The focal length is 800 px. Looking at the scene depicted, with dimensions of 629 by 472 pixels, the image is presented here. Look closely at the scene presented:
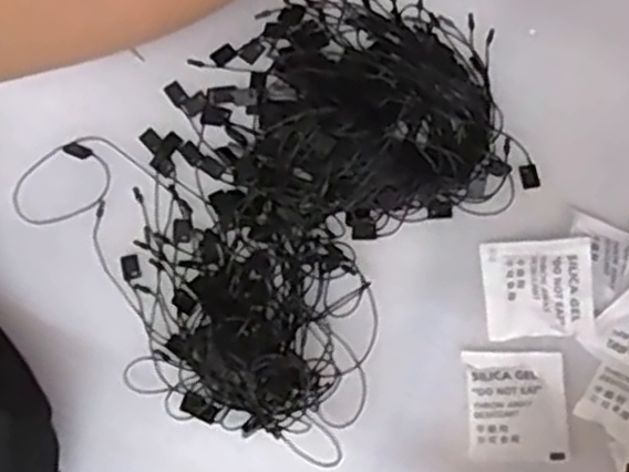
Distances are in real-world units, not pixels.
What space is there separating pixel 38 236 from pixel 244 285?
0.090m

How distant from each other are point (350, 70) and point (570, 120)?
0.099 metres

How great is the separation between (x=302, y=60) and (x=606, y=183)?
14.0cm

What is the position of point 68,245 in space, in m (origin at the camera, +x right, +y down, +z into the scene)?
(-0.103, 0.004, 0.335)

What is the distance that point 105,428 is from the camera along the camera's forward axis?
12.49 inches

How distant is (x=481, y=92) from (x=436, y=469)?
159 mm

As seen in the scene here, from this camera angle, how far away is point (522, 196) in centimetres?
33.8

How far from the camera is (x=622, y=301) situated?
0.312m

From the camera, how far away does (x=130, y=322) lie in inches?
12.86

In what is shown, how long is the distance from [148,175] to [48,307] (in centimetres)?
6.8

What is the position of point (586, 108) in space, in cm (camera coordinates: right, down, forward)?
(12.0, -5.6, 35.4)

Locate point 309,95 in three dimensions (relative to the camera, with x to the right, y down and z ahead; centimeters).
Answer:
(-0.2, -6.0, 34.2)

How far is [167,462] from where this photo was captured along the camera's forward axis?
0.316 metres

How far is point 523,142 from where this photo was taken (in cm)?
34.5

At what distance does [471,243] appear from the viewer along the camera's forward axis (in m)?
0.332

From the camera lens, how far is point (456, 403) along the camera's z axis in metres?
0.315

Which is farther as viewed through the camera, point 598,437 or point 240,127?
point 240,127

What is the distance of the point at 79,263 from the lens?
13.10 inches

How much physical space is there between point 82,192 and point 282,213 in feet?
0.283
